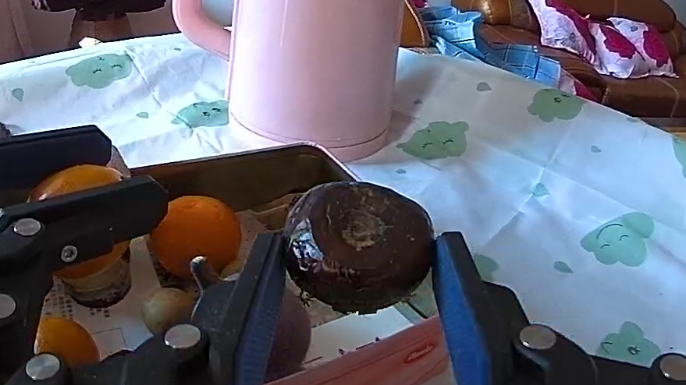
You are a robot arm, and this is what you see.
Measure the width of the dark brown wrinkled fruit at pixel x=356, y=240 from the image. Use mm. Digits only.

36

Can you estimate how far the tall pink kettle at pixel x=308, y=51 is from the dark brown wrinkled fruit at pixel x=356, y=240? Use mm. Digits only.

242

